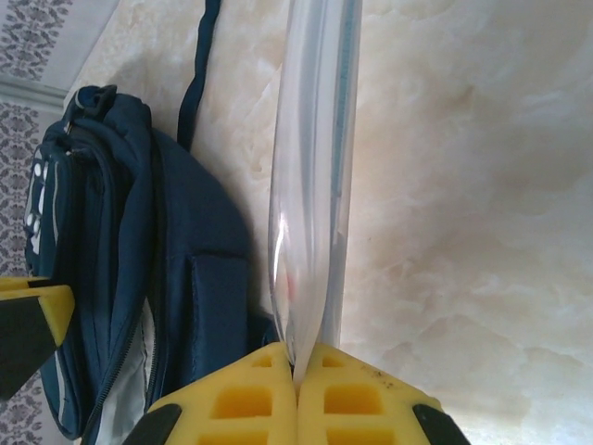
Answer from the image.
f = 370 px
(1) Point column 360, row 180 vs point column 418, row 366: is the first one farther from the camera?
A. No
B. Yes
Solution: B
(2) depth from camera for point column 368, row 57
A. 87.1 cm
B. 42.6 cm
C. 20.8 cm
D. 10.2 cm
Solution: C
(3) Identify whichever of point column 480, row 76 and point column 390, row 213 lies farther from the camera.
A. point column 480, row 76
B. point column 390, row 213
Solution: B
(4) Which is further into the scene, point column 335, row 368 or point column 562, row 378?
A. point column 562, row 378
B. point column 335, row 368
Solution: A
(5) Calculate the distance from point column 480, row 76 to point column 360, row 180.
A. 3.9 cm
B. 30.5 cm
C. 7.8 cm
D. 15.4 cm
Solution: C
